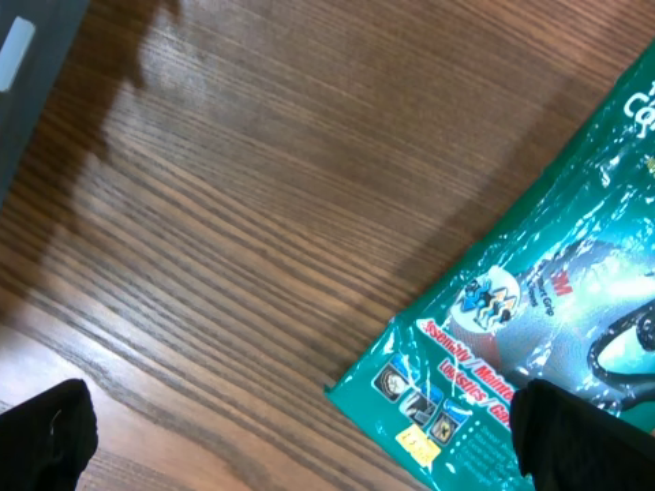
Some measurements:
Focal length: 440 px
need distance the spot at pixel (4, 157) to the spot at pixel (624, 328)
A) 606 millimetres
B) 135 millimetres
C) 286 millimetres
C) 286 millimetres

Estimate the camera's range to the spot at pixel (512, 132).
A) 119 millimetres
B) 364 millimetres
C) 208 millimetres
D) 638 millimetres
C) 208 millimetres

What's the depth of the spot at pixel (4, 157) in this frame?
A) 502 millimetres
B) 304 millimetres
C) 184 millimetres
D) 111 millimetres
C) 184 millimetres

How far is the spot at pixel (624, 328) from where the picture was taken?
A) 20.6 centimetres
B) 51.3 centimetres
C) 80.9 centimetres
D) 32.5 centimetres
A) 20.6 centimetres

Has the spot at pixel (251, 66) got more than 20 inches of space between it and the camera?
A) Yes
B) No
B) No

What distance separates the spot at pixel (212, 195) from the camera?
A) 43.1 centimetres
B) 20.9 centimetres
B) 20.9 centimetres

